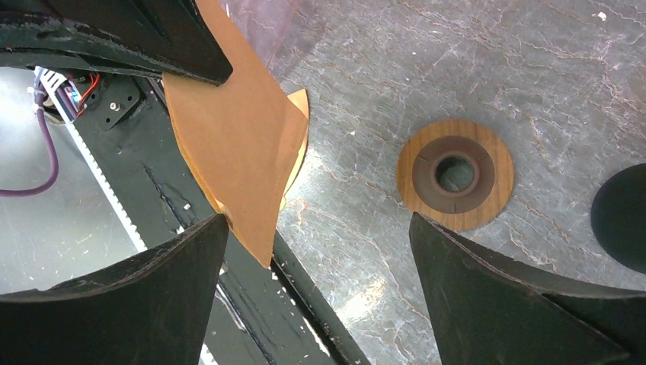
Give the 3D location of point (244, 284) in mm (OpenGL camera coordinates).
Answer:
(-83, -108, -350)

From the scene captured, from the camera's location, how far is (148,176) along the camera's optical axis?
0.38 metres

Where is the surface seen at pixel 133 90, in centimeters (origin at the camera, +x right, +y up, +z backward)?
(-22.6, 11.2, -39.2)

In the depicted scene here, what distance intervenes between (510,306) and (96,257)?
1.519 ft

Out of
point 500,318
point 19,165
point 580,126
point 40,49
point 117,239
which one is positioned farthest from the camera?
point 19,165

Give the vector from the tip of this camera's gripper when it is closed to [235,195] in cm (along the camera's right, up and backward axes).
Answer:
(-4.1, 1.2, -1.2)

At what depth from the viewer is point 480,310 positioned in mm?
85

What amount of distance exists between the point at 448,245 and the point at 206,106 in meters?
0.12

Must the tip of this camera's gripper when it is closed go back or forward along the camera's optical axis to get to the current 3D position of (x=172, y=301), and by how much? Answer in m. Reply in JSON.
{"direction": "back", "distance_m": 0.054}

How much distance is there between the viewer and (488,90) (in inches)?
11.76

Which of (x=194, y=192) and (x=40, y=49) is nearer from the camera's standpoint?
(x=40, y=49)

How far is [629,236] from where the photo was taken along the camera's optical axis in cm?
24.2

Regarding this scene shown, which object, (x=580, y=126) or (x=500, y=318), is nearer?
(x=500, y=318)

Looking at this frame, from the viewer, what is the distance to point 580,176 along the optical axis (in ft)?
0.91

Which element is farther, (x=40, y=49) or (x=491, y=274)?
(x=40, y=49)

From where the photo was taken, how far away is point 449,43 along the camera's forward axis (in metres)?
0.31

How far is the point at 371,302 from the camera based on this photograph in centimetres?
31.7

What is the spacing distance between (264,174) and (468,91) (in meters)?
0.22

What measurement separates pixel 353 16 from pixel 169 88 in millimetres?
253

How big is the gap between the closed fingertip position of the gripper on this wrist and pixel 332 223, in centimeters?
18.3

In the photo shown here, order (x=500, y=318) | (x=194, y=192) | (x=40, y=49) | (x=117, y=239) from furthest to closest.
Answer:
(x=117, y=239) > (x=194, y=192) > (x=40, y=49) > (x=500, y=318)

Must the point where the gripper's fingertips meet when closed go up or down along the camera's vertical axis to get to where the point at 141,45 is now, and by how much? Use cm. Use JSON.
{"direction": "up", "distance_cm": 6.9}

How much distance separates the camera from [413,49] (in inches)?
12.51

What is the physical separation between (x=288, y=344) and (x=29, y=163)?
42.3 centimetres

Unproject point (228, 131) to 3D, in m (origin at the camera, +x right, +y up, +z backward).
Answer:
(-0.047, 0.026, -0.166)

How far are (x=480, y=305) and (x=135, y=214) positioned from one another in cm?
39.9

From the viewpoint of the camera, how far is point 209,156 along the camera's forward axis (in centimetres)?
15.4
